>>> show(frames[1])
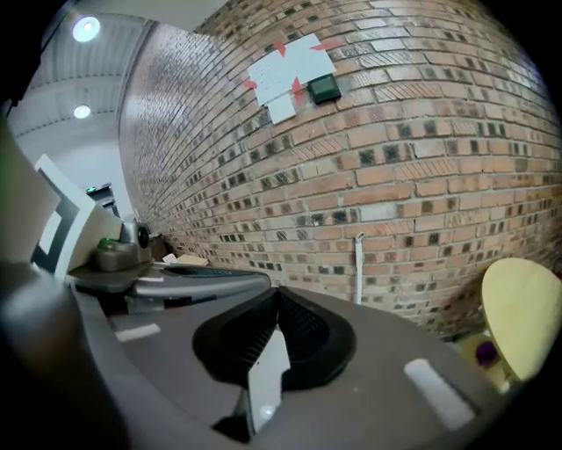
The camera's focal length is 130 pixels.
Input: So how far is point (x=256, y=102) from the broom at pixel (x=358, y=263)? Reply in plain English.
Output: A straight line from point (x=256, y=102) to the broom at pixel (x=358, y=263) would be 0.734 meters long.
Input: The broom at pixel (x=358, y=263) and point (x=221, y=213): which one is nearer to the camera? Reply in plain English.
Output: Between point (x=221, y=213) and the broom at pixel (x=358, y=263), the nearer to the camera turns out to be the broom at pixel (x=358, y=263).
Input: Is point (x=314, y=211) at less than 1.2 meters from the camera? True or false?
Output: true
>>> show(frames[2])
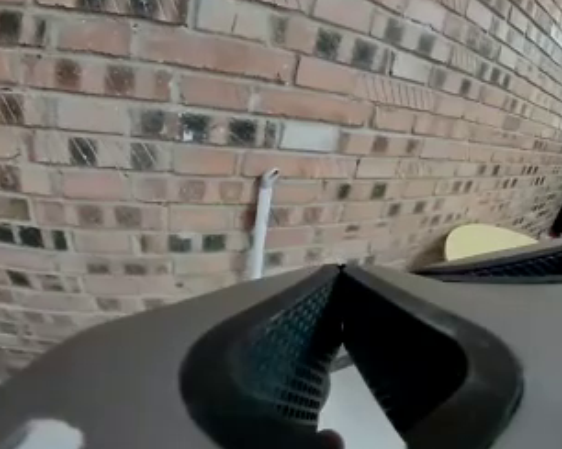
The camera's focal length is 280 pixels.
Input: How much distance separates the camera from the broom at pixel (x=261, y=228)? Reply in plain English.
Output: From the viewpoint of this photo, the broom at pixel (x=261, y=228) is 0.568 meters away.
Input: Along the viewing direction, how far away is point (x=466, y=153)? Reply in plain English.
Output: Point (x=466, y=153) appears at a camera distance of 0.681 meters.
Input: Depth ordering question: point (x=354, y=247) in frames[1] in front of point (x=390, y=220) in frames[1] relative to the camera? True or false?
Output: false
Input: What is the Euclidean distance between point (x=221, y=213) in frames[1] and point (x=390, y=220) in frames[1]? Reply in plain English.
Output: From point (x=221, y=213) in frames[1] to point (x=390, y=220) in frames[1] it is 0.797 meters.
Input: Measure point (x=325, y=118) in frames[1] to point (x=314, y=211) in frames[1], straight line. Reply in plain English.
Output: The distance of point (x=325, y=118) in frames[1] from point (x=314, y=211) in frames[1] is about 0.322 meters.
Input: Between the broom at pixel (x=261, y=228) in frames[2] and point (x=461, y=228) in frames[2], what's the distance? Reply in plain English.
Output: A string stretched from the broom at pixel (x=261, y=228) in frames[2] to point (x=461, y=228) in frames[2] would measure 0.736 meters.
